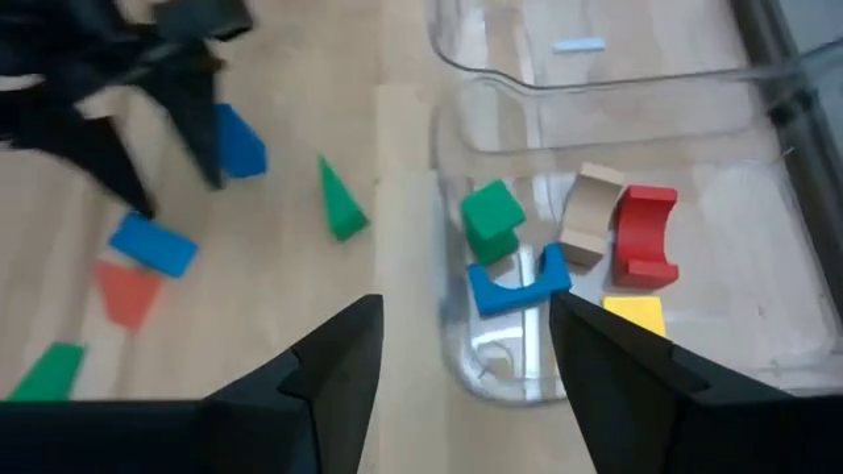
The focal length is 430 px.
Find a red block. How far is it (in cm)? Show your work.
Location: (646, 270)
Opposite edges: (646, 186), (646, 287)
Apparent size = 287 - 186 = 101 px
True size: about 6.4 cm
Distance = focal length * true size / apparent size = 430 * 6.4 / 101 = 27.2 cm
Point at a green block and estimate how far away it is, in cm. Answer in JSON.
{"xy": [45, 386], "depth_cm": 30.4}
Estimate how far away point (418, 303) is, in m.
0.299
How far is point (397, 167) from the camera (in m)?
0.337
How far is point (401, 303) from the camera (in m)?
0.301
